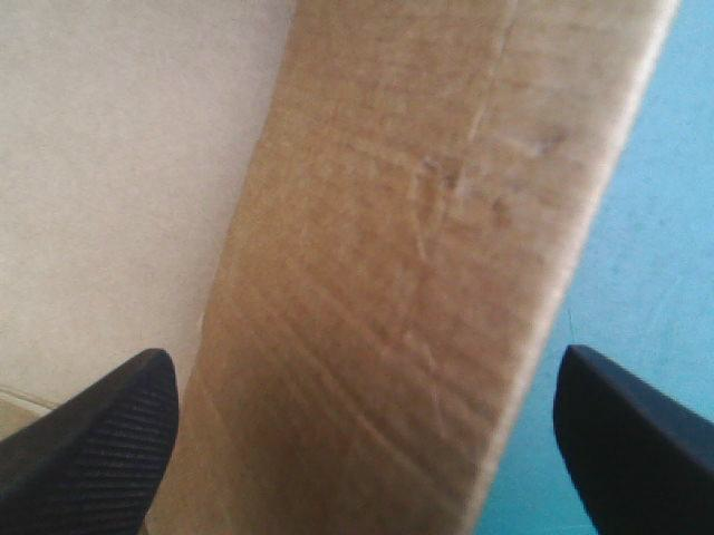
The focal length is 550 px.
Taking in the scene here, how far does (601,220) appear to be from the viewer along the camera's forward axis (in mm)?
178

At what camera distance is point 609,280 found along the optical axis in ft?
0.592

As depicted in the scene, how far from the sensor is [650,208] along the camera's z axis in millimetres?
176

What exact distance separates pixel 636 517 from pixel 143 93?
0.171m

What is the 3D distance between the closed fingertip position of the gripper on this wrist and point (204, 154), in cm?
9.7

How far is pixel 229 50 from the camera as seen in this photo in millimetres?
174

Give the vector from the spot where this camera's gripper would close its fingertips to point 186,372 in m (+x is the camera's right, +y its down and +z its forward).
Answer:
(-0.059, 0.013, 0.068)

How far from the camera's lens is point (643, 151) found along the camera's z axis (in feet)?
0.570

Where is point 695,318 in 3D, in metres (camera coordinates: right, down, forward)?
(0.110, 0.025, 0.180)

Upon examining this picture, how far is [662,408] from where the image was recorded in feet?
0.300

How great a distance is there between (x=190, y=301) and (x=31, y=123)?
7.7 centimetres

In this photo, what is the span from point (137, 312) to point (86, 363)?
2.6cm

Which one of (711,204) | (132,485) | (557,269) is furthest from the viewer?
(711,204)

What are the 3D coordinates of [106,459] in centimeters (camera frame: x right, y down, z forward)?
(-4.1, 3.6, 9.2)

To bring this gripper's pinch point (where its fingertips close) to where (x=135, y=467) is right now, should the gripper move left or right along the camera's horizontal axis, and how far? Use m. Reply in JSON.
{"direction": "left", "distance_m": 0.042}

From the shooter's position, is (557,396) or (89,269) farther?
(89,269)

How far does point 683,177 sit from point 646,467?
0.117 m

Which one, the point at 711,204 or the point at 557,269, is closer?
the point at 557,269

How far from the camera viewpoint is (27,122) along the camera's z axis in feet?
0.592

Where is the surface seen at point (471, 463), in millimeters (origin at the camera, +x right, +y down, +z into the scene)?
(15, 30, 74)

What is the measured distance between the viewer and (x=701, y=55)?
0.168 m

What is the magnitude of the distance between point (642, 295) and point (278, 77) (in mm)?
136

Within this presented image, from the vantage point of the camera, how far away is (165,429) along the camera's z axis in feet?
0.377

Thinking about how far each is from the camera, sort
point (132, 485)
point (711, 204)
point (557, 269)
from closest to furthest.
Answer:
point (557, 269), point (132, 485), point (711, 204)

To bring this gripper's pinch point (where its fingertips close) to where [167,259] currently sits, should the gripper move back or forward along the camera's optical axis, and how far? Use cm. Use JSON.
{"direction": "forward", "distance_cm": 6.3}

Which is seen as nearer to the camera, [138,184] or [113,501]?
[113,501]

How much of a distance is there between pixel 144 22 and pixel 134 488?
138mm
